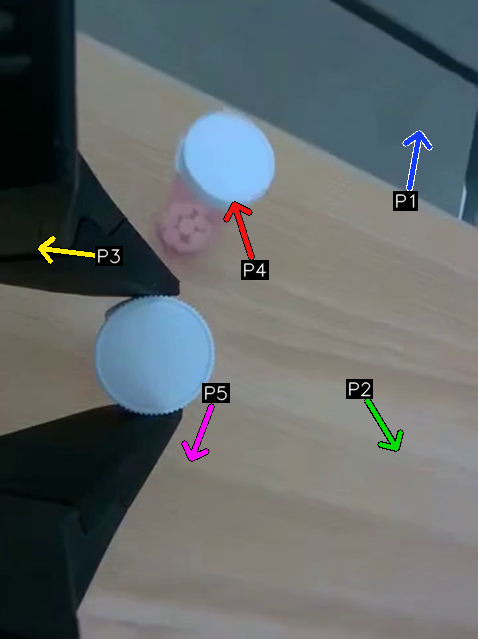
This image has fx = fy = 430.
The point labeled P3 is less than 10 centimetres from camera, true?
Yes.
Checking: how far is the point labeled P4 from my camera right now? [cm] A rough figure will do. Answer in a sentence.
The camera is 12 centimetres from the point labeled P4.
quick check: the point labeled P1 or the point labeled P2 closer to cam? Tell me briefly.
Closer: the point labeled P2
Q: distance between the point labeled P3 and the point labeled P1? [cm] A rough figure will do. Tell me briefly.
About 164 centimetres, straight-line.
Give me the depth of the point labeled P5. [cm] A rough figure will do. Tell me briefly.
Close to 16 centimetres.
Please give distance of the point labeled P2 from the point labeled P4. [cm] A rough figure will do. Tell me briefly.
Close to 13 centimetres.
